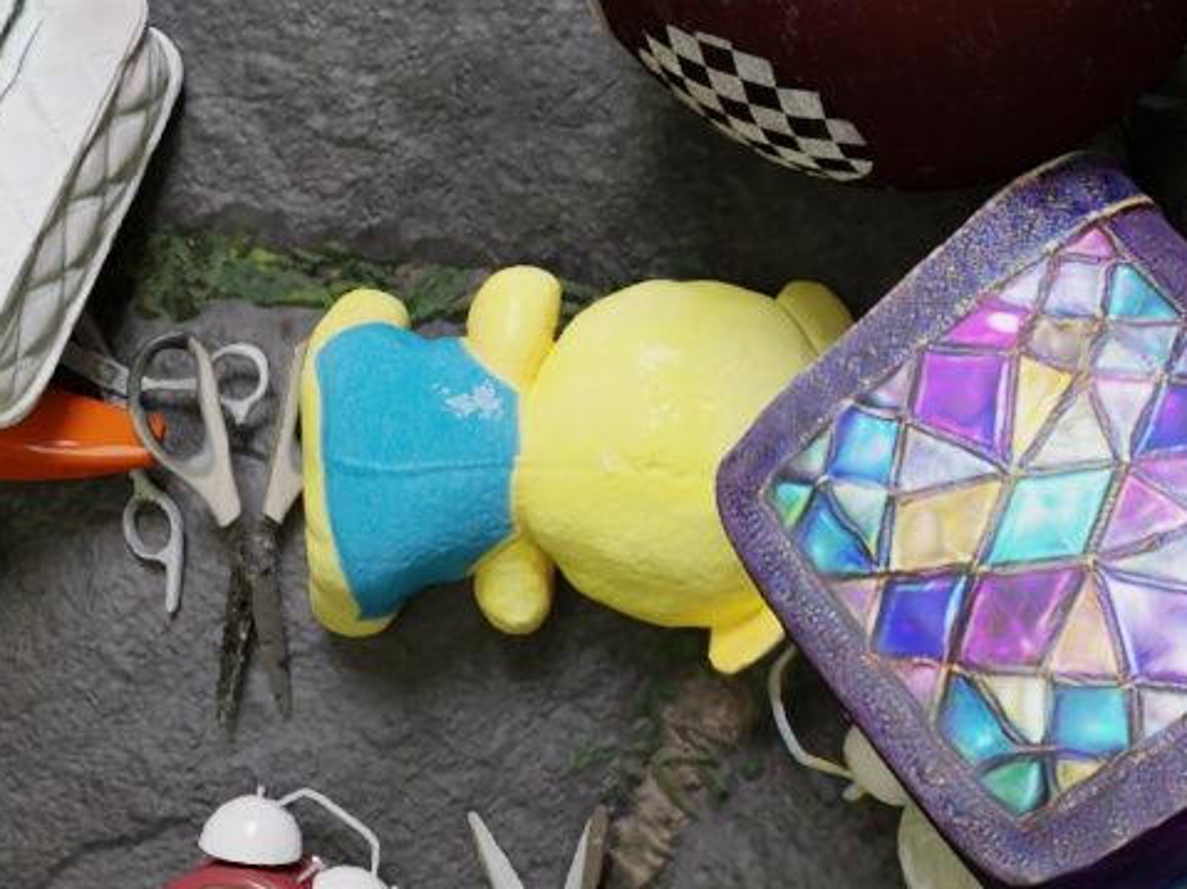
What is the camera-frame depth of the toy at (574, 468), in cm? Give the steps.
Opposite edges: (314, 328), (849, 328)
True span parallel to the image plane ≈ 19.9 cm
Span in the image = 849 - 314 = 535 px
Focal length ≈ 2270 px
Distance from the camera = focal length · true span / span in the image = 2270 · 19.9 / 535 = 84.4 cm
